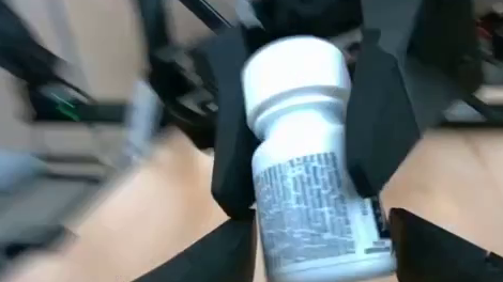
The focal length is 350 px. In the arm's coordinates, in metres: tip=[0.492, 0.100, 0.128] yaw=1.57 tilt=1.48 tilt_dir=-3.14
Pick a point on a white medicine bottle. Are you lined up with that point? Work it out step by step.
White medicine bottle: pixel (313, 203)
Going straight down, the gripper lands at: (322, 221)
Error right in the image: about -0.003 m
Error up in the image: about -0.019 m, ignoring height (the point only appears above the landing spot because of the viewpoint)
Image right, in the arm's axes = (cos(yaw), sin(yaw)) = (cos(1.57), sin(1.57)) = (0.001, 1.000)
Image up, in the arm's axes = (-sin(yaw), cos(yaw)) = (-1.000, 0.001)
Move = error right * image right + error up * image up = -0.003 * (0.001, 1.000) + (-0.019) * (-1.000, 0.001) = (0.019, -0.003) m
New position = tip + move = (0.492, 0.100) + (0.019, -0.003) = (0.511, 0.097) m
Distance to move = sqrt(0.019^2 + (-0.003)^2) = 0.019 m
Lined up (within 0.02 m)? 0.019 < 0.02, so yes
